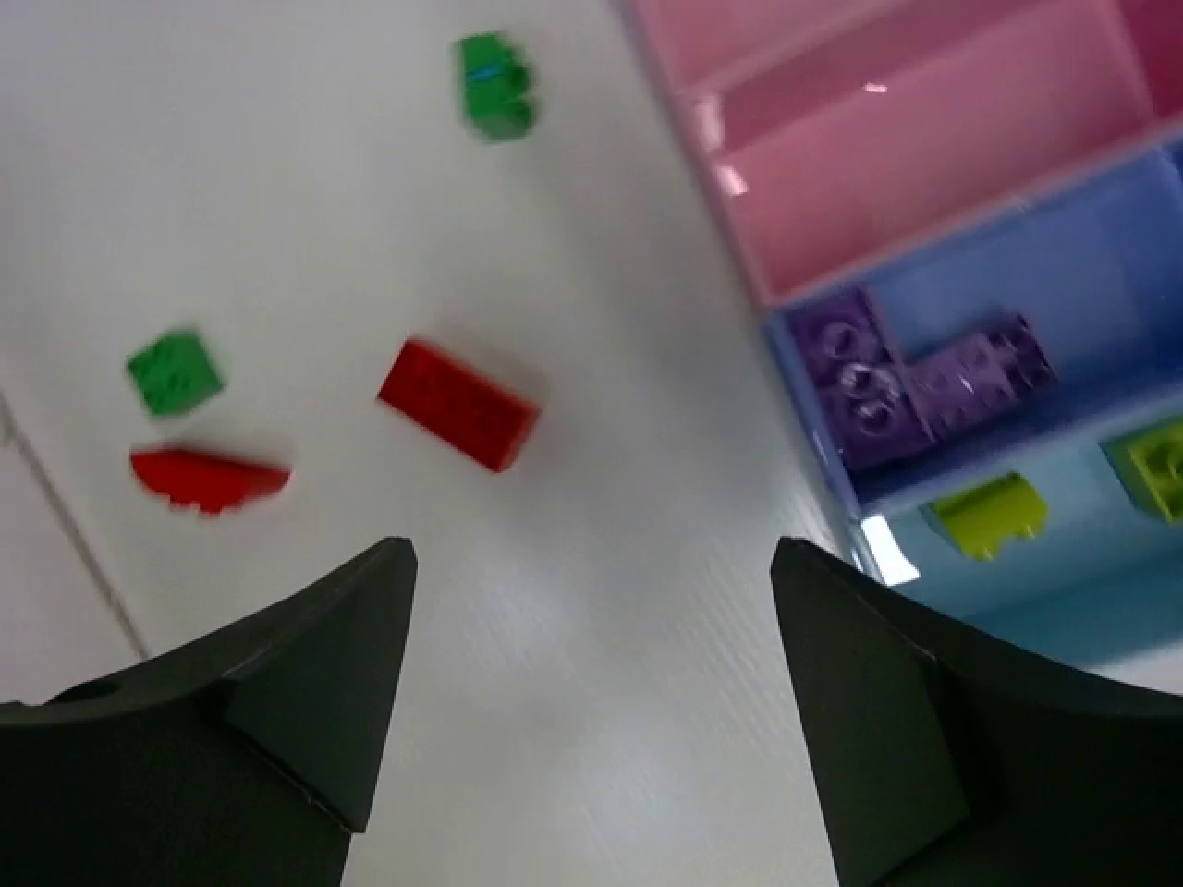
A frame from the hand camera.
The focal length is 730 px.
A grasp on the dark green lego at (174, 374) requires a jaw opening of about 34mm.
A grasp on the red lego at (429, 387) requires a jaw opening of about 32mm.
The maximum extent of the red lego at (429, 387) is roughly 67mm.
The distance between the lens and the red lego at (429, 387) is 315mm.
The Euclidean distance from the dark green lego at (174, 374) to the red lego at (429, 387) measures 128mm.
